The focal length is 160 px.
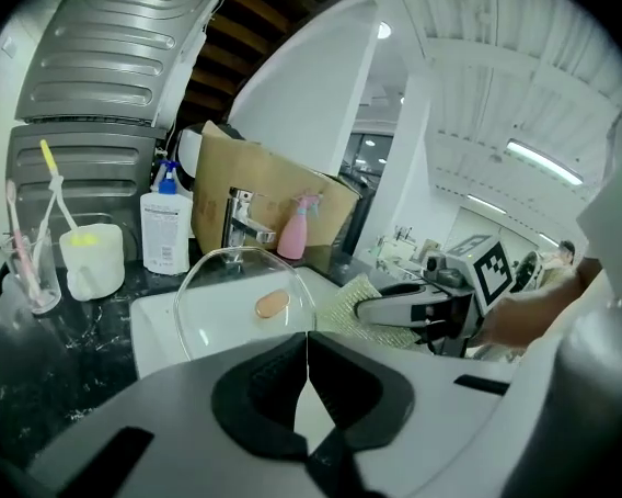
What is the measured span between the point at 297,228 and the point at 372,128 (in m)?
5.738

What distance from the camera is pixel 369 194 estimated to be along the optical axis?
166.6 cm

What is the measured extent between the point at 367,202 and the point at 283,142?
41.76 inches

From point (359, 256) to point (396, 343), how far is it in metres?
1.022

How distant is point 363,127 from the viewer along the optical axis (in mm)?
4574

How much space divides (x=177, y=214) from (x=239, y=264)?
0.186 m

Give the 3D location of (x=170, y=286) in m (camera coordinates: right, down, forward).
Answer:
(-0.244, 0.065, 0.228)

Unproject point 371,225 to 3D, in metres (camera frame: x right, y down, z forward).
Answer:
(0.607, -0.236, 1.603)

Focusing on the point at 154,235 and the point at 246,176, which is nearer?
the point at 154,235

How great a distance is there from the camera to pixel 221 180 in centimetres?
43.5

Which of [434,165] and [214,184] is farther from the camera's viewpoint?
[434,165]

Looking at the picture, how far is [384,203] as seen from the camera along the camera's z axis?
1.507m

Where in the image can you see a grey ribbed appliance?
[114, 65]

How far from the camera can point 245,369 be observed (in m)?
0.059

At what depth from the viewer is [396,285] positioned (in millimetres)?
221

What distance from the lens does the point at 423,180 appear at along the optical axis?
404.2 centimetres

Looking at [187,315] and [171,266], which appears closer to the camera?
[187,315]

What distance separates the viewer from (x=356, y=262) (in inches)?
26.52
